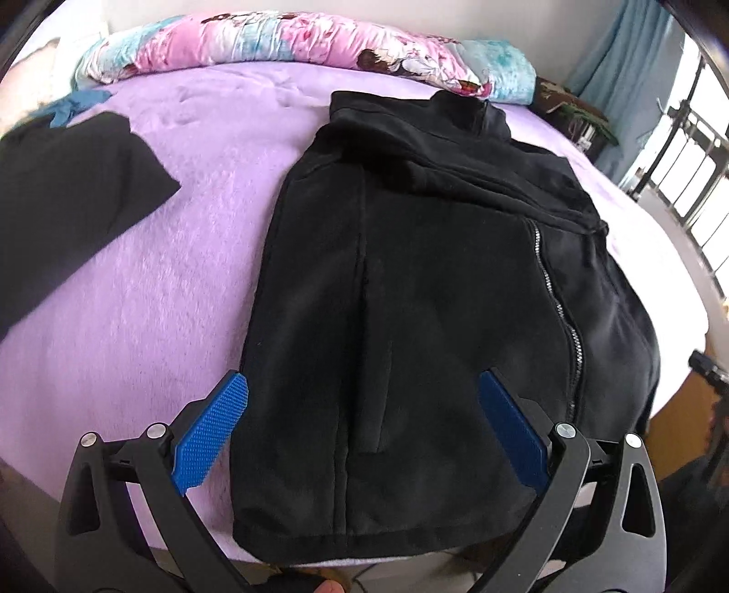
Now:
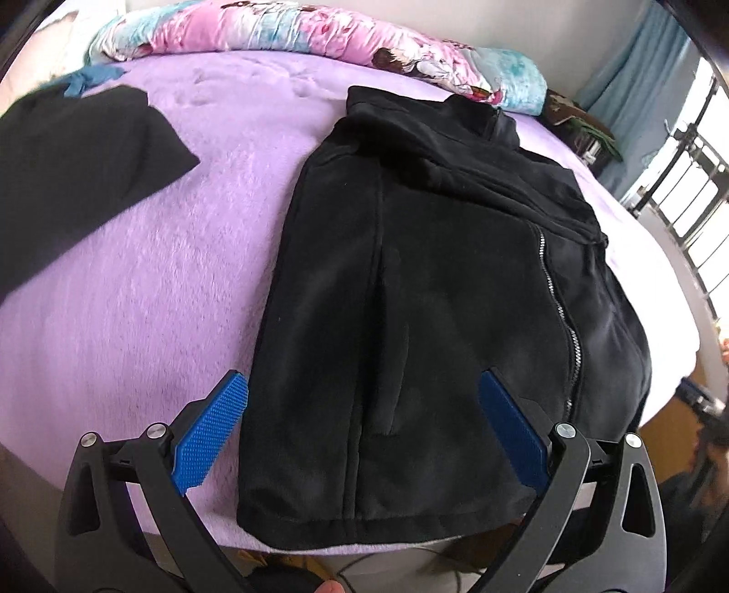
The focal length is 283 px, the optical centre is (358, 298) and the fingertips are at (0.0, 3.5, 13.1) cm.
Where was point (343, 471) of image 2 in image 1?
[332, 489]
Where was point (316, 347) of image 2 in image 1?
[298, 369]
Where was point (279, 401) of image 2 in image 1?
[263, 427]
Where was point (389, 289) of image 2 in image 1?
[372, 303]
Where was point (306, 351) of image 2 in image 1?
[288, 374]
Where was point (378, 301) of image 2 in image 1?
[361, 317]
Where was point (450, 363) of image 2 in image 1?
[439, 374]
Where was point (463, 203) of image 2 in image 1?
[451, 203]
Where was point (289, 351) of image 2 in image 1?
[270, 375]
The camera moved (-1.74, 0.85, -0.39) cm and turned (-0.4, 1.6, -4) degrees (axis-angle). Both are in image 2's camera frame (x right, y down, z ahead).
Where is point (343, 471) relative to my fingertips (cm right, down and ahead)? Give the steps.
Match in image 1: (332, 489)
Lens distortion: too large to triangulate
Depth ≈ 13.3 cm
Right of the camera ≈ -0.8 cm
Down from the camera ≈ 9.4 cm
Offset = (right, down, depth) − fingertips = (-0.8, 9.4, 13.3) − (0.0, 3.5, 13.1) = (-0.8, 5.9, 0.2) cm
Would closing now pinch that exact spot? no
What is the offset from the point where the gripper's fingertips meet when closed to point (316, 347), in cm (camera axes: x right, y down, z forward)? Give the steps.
Match in image 1: (298, 369)
Lens distortion: small
With the camera's turn undone = (298, 369) rotated by (0.4, -1.6, 4) degrees = (285, 363)
Shift in x = 285 − 316 = -31 px
Pixels from centre = 285 − 358 = -73 px
Depth = (focal length × move right − pixels from centre × move ahead) ÷ shift = (283 × (-1.74) − (-73) × (-0.39)) ÷ (-31) = (-492.42 − 28.47) ÷ (-31) = -520.89 ÷ (-31) = 16.8 cm
Right of the camera = (x − centre x) × depth ÷ focal length = (316 − 358) × 16.8 ÷ 283 = -2.5 cm
Down from the camera = (y − centre y) × depth ÷ focal length = (347 − 298) × 16.8 ÷ 283 = 2.9 cm
Offset = (right, down, depth) − fingertips = (-2.5, 2.9, 16.8) − (0.0, 3.5, 13.1) = (-2.5, -0.6, 3.7) cm
Would closing now pinch that exact spot? no
